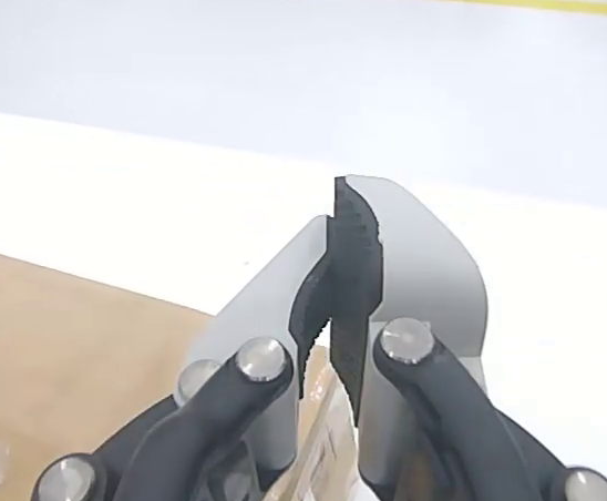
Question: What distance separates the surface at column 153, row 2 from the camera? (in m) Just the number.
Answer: 2.31

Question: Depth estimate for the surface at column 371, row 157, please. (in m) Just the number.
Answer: 1.50

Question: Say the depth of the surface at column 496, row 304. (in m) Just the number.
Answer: 0.44

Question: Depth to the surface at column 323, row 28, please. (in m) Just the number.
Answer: 2.00

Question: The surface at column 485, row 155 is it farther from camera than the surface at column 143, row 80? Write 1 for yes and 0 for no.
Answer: 0

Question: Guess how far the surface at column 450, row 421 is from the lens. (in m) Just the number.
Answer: 0.07

